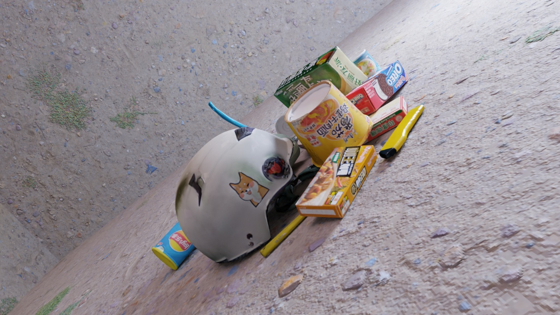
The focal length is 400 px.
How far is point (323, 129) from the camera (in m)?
0.692
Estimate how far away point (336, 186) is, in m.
0.618
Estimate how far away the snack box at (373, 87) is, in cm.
86.4
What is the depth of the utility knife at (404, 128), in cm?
66.7
